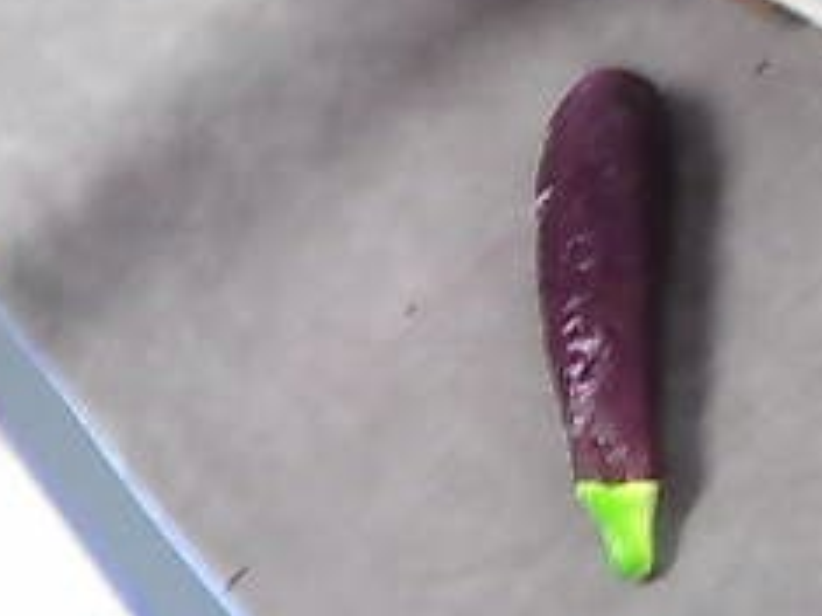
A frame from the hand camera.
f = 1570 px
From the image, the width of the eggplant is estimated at 3 centimetres.
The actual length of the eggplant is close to 15 centimetres.
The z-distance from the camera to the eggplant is 49 centimetres.
